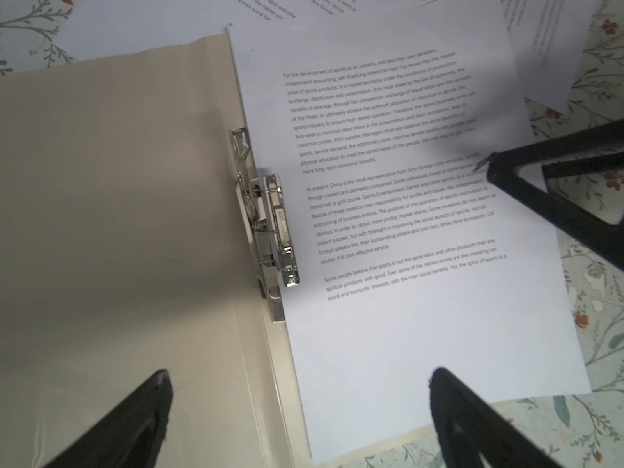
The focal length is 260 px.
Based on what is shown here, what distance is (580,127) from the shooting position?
0.761 ft

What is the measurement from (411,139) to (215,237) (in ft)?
0.549

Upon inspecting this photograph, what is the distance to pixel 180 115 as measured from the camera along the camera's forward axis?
0.190m

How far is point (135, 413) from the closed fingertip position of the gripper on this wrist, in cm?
5.0

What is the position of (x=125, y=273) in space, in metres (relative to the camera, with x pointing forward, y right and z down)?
(0.180, -0.132, 0.026)

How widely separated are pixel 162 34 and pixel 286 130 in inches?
4.52

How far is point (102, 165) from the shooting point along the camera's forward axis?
0.597 ft

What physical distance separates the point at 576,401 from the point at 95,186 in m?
0.398

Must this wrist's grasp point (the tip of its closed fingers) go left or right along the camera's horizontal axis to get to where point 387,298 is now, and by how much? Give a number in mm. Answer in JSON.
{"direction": "right", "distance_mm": 62}

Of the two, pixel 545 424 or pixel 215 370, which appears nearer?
pixel 215 370

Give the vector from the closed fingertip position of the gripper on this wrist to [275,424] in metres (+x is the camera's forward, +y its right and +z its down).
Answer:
(0.094, -0.021, 0.077)

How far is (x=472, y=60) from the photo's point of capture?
0.725ft

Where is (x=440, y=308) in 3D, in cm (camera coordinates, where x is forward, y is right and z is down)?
(20.7, 9.8, 5.3)

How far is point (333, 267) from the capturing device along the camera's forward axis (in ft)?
0.648

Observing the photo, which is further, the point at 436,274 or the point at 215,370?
the point at 436,274

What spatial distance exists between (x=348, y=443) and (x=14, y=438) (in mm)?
228

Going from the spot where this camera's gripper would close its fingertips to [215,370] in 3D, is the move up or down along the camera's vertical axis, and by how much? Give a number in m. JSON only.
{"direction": "down", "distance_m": 0.040}

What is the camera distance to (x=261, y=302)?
19.0 centimetres

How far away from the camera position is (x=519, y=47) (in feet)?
0.749

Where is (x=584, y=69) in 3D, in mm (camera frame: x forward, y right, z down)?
(235, 233, -131)

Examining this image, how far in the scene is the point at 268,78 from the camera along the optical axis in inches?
7.84

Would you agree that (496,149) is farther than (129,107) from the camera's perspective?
Yes

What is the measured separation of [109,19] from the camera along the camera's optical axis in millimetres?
188

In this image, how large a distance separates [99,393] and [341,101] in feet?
0.864

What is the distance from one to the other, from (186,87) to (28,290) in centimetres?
17.3
